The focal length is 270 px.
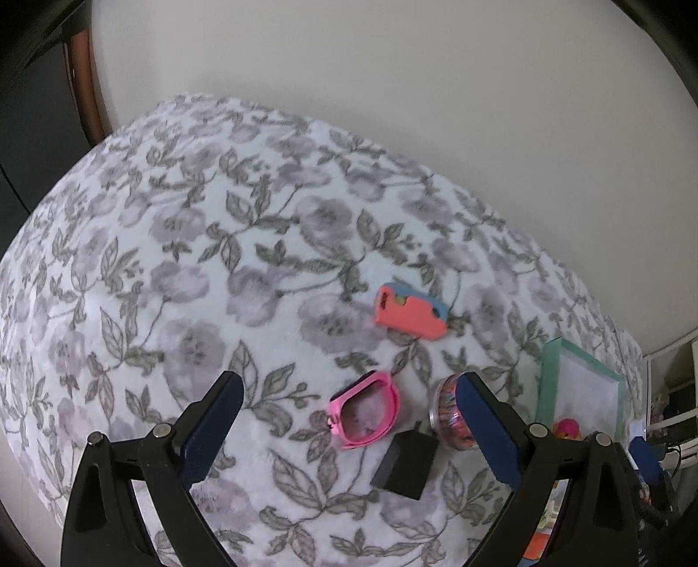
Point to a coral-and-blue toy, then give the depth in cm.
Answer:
(410, 312), 23.5 cm

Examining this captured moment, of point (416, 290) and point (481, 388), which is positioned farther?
point (416, 290)

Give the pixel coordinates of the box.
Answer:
(580, 384)

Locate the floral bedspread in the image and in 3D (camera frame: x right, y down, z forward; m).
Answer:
(196, 271), at (-0.146, -0.028, 0.230)

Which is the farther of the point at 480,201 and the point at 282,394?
the point at 480,201

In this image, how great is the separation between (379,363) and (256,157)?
303mm

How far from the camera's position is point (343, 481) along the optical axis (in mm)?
180

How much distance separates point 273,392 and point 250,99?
52.2 cm

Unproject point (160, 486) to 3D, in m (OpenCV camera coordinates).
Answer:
(-0.047, 0.046, 0.042)

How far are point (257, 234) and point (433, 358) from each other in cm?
21.4

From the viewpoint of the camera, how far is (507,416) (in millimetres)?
75

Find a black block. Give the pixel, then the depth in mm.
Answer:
[406,462], 162 mm

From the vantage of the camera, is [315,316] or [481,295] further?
[481,295]

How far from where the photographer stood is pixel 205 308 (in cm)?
21.7

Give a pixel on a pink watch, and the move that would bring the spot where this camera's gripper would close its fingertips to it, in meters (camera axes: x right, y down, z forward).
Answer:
(367, 410), offset (0.016, 0.058, 0.079)

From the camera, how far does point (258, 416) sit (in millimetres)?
190

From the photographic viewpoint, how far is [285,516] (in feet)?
0.518

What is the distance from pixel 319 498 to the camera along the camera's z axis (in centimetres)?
17.0

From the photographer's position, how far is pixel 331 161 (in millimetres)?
331

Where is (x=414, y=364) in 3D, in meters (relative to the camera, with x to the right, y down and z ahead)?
(0.061, 0.059, 0.235)

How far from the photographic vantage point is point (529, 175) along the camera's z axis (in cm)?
30.7

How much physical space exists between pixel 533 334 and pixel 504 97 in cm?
32.4
